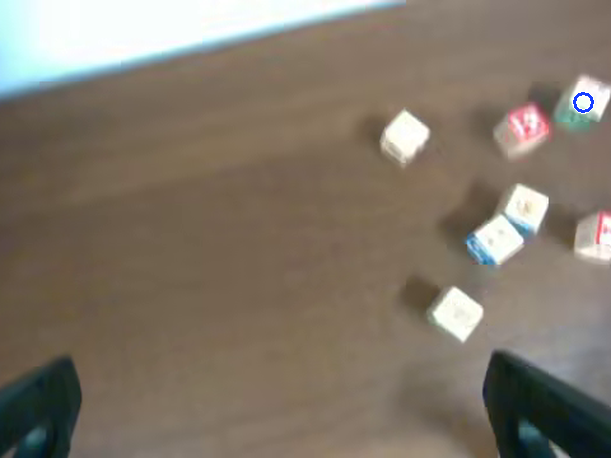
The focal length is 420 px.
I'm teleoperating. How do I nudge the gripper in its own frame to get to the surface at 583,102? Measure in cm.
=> Right by 27.3 cm, then up by 1.2 cm, then forward by 31.8 cm
